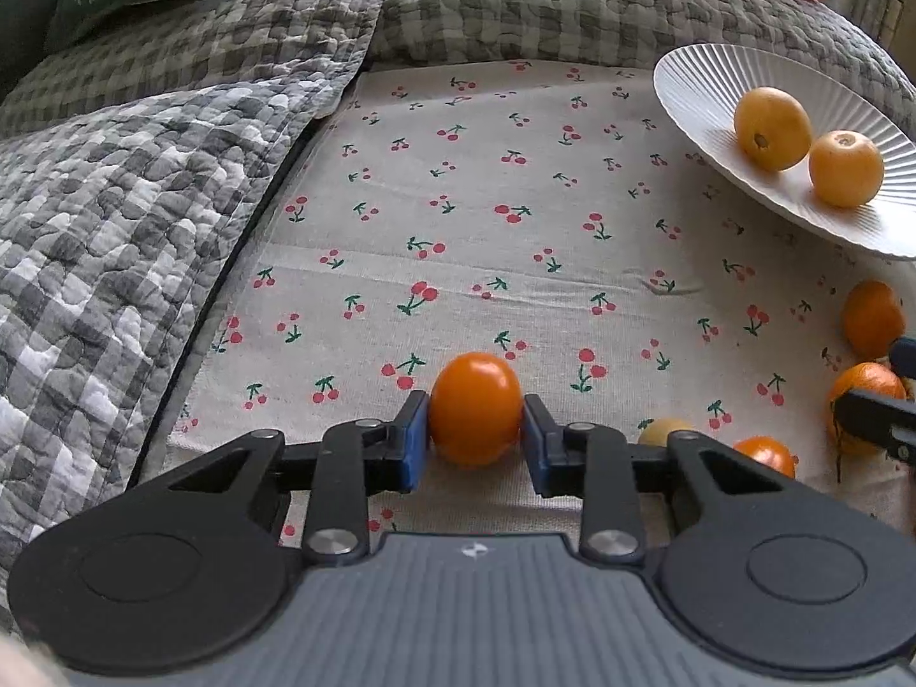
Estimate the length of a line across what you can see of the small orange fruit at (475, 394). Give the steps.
True span ≈ 3.5 cm
Edge pixels: (475, 352), (475, 466)
Apparent span = 466 - 352 = 114 px
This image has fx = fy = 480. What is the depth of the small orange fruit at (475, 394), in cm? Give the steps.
Distance from the camera = focal length * true span / apparent span = 480 * 3.5 / 114 = 14.7 cm
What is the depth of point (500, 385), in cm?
13.9
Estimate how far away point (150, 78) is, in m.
0.294
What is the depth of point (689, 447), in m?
0.088
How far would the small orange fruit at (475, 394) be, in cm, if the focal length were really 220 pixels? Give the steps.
Distance from the camera = focal length * true span / apparent span = 220 * 3.5 / 114 = 6.8 cm
